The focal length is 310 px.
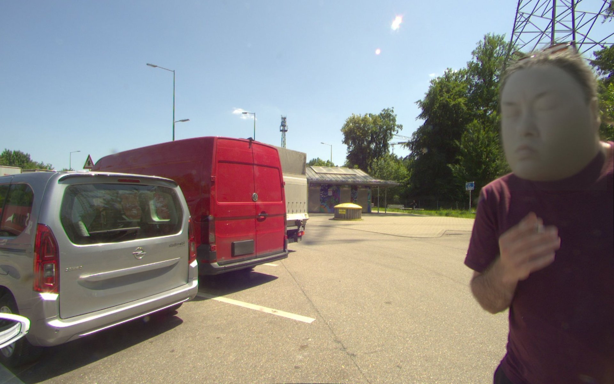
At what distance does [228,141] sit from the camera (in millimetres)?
5182

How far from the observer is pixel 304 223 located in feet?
31.2

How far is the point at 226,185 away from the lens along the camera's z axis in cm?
507

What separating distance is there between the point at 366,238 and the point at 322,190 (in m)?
17.0

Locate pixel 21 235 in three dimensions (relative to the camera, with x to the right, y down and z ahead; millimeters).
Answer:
(-2500, 314, 2745)

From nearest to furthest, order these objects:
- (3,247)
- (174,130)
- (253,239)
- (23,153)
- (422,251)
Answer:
(3,247)
(253,239)
(422,251)
(174,130)
(23,153)

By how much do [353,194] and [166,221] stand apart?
2692 centimetres

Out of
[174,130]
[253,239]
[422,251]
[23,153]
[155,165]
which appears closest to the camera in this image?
[253,239]

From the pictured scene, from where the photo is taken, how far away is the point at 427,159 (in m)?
50.2

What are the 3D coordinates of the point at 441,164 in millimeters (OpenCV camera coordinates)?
(20592, -4884, 48378)

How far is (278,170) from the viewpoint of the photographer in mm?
6129

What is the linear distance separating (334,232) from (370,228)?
8.96 ft

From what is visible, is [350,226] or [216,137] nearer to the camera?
[216,137]

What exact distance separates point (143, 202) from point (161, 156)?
6.10ft

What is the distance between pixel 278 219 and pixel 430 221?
16.7 meters

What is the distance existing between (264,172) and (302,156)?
382 centimetres

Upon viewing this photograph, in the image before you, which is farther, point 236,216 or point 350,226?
point 350,226

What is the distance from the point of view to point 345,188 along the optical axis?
2990cm

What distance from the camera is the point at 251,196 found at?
17.9ft

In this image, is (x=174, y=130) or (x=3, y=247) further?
(x=174, y=130)

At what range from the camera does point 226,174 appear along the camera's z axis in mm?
5080

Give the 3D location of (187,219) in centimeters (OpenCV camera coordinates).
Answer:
(-151, 26, 397)

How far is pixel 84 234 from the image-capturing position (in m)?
3.04
